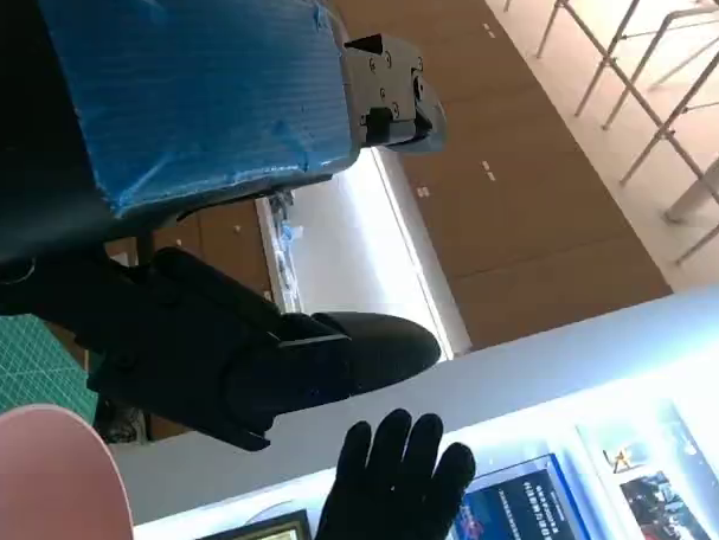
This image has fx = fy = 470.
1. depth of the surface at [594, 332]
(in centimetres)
approximately 104.1 cm
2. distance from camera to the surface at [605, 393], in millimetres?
approximately 1013 mm
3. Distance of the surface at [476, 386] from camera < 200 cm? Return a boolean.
true
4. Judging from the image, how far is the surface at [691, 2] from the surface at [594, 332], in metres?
approximately 2.550 m
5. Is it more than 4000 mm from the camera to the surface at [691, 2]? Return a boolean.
false
